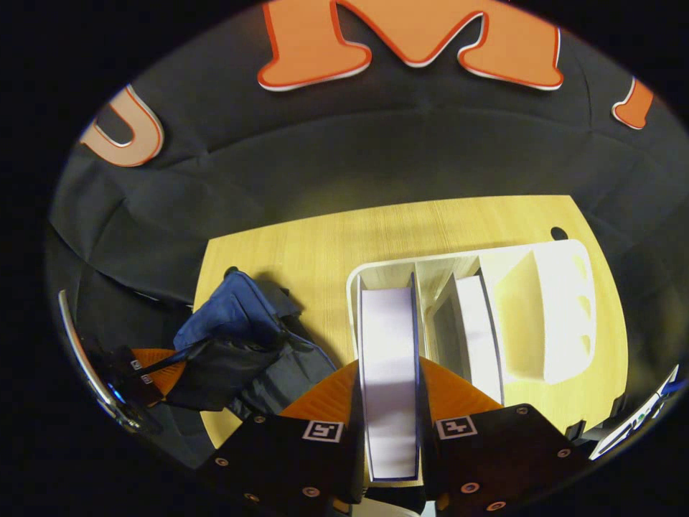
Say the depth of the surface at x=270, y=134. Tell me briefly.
Around 28.2 cm.
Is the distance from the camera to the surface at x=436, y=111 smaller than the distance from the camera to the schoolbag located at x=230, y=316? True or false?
True.
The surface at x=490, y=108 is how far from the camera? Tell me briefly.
Maybe 20.8 cm.
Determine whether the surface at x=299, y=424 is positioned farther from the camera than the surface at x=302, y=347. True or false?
False.
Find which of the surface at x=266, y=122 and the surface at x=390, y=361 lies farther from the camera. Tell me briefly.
The surface at x=266, y=122 is the more distant one.
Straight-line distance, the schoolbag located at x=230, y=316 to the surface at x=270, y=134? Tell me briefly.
~34.7 cm
